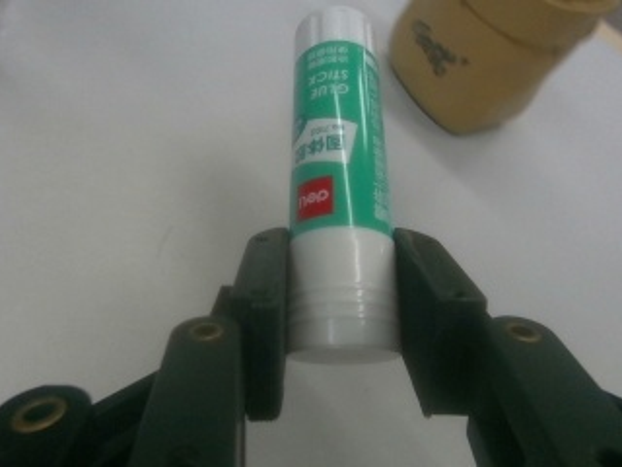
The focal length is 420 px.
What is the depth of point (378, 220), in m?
0.083
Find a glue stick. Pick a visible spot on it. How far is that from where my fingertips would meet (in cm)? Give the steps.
Where the fingertips would meet: at (336, 258), depth ≈ 11.2 cm
Glue stick: at (345, 331), depth ≈ 7.3 cm
Ahead = object depth − fingertip depth = 7.3 − 11.2 = -3.9 cm
Right of the fingertips ≈ -0.2 cm
Down from the fingertips ≈ 1.0 cm
Total distance = √(ahead² + right² + down²) = √((-3.9)² + (-0.2)² + 1.0²) = 4.0 cm
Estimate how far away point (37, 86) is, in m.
0.179
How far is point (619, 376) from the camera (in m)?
0.176
